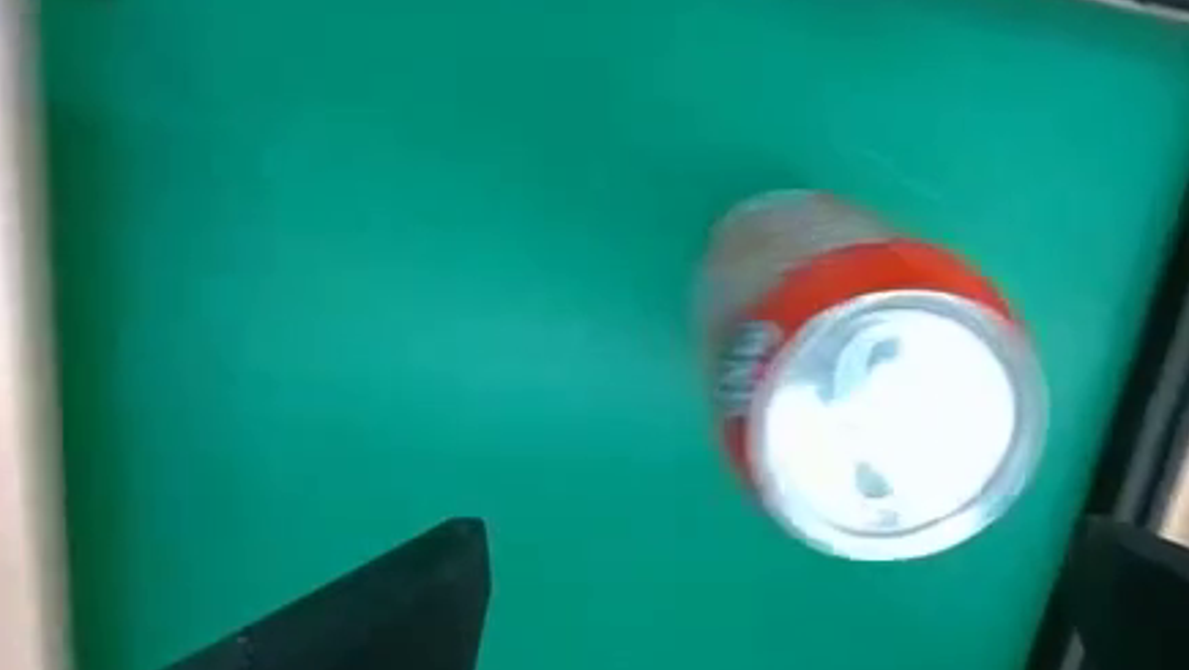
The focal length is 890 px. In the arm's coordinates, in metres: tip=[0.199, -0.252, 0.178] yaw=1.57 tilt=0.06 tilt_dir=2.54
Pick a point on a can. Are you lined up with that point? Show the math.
Can: pixel (870, 417)
Where the gripper would land: (758, 415)
Error right in the picture ≈ 0.022 m
Error up in the picture ≈ -0.001 m
Picture right, in the arm's axes = (cos(yaw), sin(yaw)) = (cos(1.57), sin(1.57)) = (0.001, 1.000)
Picture up, in the arm's axes = (-sin(yaw), cos(yaw)) = (-1.000, 0.001)
Move = error right × picture right + error up × picture up = 0.022 × (0.001, 1.000) + (-0.001) × (-1.000, 0.001) = (0.001, 0.022) m
Goal = tip + move = (0.199, -0.252) + (0.001, 0.022) = (0.200, -0.230) m
Length of the move = √(0.001² + 0.022²) = 0.022 m
Lined up (within 0.02 m)? 0.022 ≥ 0.02, so no
